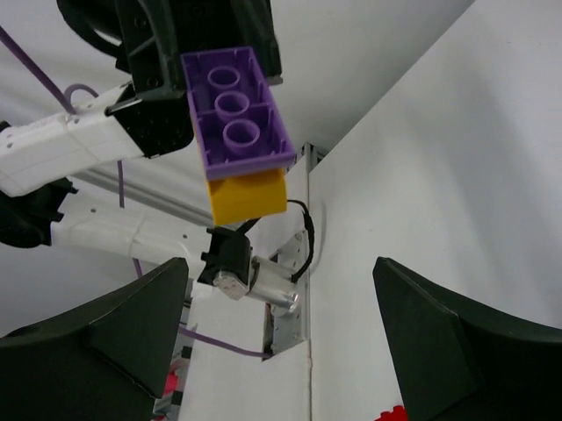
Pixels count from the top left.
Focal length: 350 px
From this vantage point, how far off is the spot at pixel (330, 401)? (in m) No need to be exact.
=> around 0.41 meters
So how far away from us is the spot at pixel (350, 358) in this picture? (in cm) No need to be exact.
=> around 40 centimeters
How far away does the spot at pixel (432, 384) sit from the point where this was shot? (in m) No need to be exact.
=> around 0.09 meters
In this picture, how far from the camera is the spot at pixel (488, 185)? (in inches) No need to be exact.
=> around 13 inches
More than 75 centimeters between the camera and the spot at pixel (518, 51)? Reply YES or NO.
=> NO
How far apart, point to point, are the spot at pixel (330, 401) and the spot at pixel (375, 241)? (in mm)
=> around 201 millimeters
